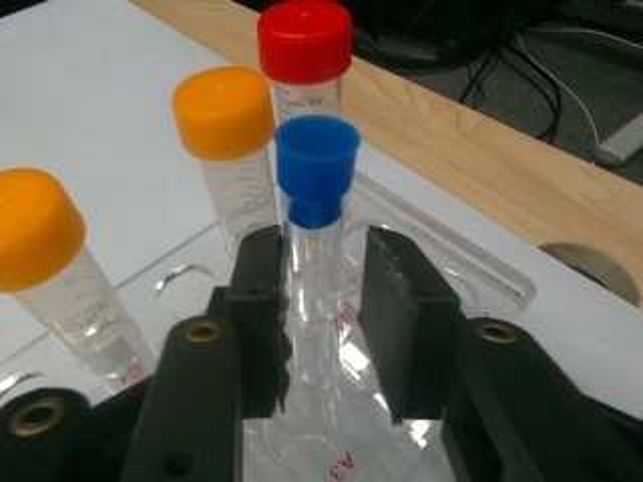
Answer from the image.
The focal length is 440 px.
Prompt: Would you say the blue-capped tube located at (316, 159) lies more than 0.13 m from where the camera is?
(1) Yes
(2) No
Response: 2

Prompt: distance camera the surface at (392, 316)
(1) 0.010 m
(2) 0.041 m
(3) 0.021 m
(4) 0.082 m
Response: 4

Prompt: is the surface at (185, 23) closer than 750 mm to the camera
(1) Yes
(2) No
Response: 1

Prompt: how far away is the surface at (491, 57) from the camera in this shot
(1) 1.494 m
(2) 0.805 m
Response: 1

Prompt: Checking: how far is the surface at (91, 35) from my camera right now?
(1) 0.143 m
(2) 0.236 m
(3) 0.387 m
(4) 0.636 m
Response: 3

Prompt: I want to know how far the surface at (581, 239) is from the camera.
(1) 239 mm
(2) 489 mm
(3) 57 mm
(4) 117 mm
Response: 1

